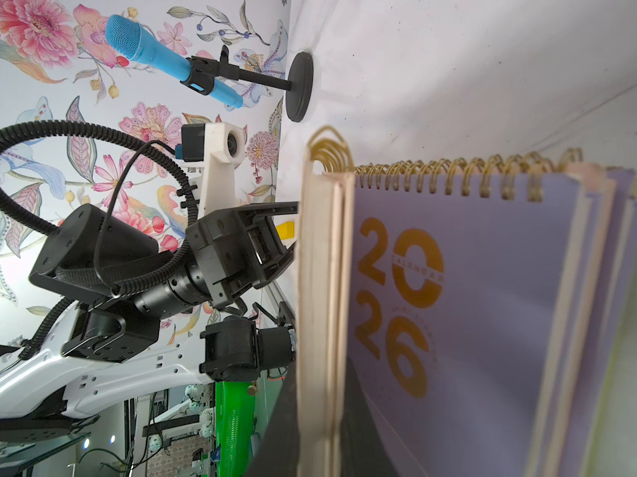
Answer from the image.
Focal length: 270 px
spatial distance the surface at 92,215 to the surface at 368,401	0.224m
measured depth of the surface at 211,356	0.404m
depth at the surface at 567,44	0.130m
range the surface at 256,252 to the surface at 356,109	0.203m
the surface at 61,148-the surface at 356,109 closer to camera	the surface at 356,109
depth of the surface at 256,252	0.215m
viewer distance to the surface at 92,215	0.194m
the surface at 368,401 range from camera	0.160m
